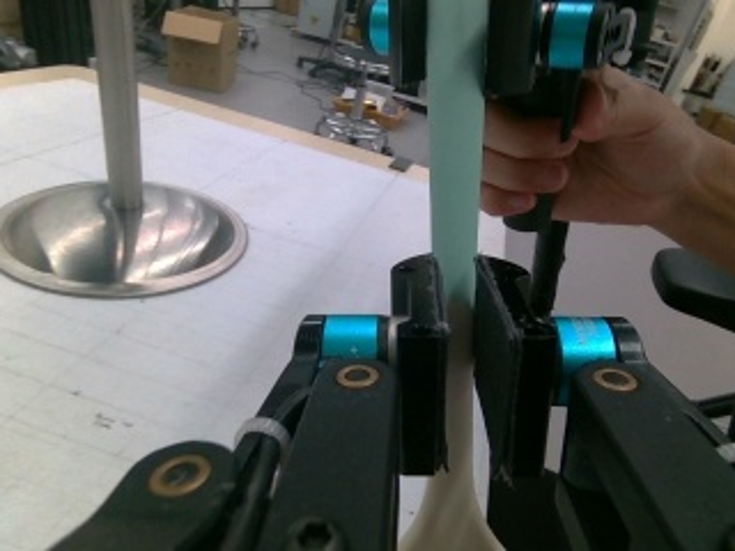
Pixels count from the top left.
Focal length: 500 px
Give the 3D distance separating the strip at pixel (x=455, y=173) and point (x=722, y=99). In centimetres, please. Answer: 508.7 cm
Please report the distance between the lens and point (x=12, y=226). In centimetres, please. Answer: 30.6 cm
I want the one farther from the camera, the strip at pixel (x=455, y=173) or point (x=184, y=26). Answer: point (x=184, y=26)
